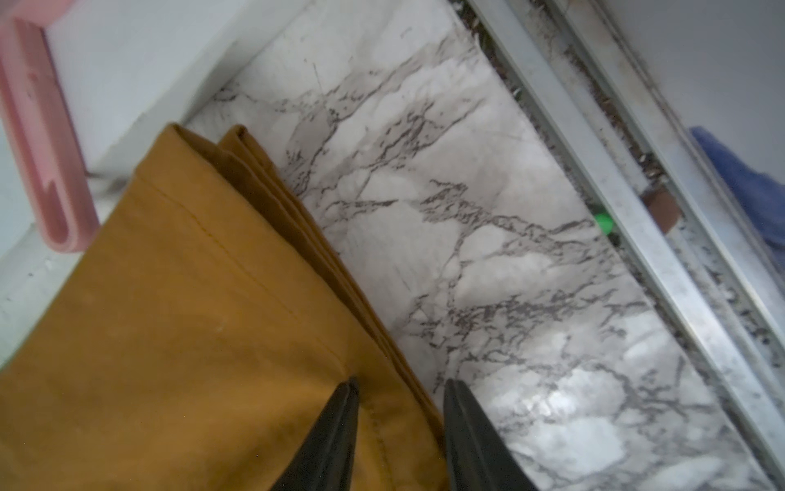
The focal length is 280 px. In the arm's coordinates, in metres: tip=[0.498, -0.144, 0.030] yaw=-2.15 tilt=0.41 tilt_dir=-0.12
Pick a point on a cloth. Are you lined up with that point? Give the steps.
Cloth: pixel (216, 263)
Where the gripper would land: (410, 392)
Gap right in the picture ≈ -0.073 m
Gap up in the picture ≈ 0.043 m
Picture right, in the arm's axes = (cos(yaw), sin(yaw)) = (cos(-2.15), sin(-2.15)) = (-0.547, -0.837)
Picture up, in the arm's axes = (-sin(yaw), cos(yaw)) = (0.837, -0.547)
Move = gap right * picture right + gap up * picture up = -0.073 * (-0.547, -0.837) + 0.043 * (0.837, -0.547) = (0.076, 0.038) m
Target = tip + move = (0.498, -0.144) + (0.076, 0.038) = (0.574, -0.106) m
Length of the move = sqrt(0.076^2 + 0.038^2) = 0.085 m
Lined up (within 0.02 m)? 0.085 >= 0.02, so no
